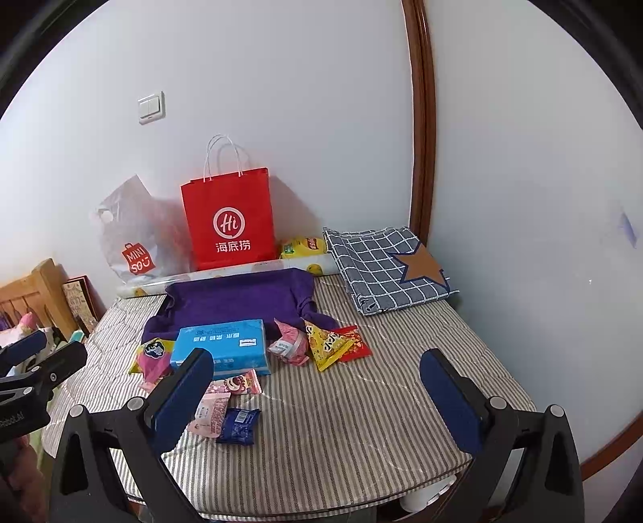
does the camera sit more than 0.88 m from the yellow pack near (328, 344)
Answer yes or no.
No
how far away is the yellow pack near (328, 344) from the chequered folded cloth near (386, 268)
Best guess: 0.298 m.
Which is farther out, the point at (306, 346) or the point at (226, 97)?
Probably the point at (226, 97).
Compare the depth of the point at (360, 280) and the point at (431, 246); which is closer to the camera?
Going with the point at (360, 280).
